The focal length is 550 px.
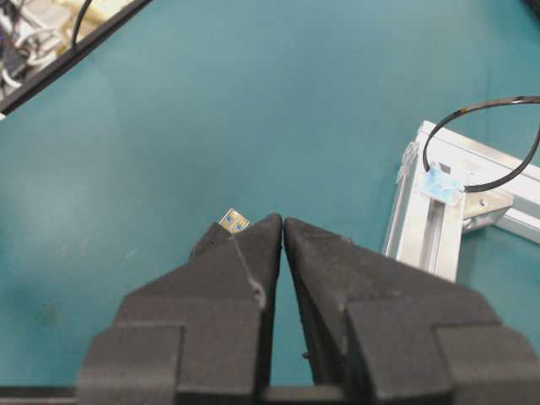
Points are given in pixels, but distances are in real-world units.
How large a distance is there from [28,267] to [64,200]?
0.127ft

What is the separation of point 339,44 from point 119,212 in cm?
21.0

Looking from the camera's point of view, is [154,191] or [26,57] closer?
[154,191]

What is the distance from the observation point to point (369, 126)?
33.9cm

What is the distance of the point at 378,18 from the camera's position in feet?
1.37

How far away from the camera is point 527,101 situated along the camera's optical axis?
23.0cm

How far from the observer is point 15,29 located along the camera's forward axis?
1.042 ft

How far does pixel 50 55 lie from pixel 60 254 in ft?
0.44

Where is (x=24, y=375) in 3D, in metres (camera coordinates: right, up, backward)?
(-0.092, -0.063, -0.207)

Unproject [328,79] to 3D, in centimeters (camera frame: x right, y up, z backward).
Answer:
(4.1, 8.5, -35.8)

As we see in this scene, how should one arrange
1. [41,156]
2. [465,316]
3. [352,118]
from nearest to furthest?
[465,316]
[41,156]
[352,118]

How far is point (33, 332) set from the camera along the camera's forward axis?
0.22 metres

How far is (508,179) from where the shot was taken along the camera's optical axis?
0.860 feet

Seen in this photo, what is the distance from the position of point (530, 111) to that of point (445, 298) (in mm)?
355

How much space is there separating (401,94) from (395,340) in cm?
31.8

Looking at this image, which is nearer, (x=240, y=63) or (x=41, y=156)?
(x=41, y=156)

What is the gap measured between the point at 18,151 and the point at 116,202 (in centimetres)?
5.6

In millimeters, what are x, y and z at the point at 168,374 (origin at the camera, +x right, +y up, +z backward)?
(-12, -19, -65)

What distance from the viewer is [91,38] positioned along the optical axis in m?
0.33

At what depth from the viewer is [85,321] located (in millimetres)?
226

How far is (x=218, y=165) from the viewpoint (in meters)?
0.29

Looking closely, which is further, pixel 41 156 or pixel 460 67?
pixel 460 67

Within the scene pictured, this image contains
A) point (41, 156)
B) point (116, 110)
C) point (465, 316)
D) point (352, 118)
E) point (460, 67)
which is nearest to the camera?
point (465, 316)
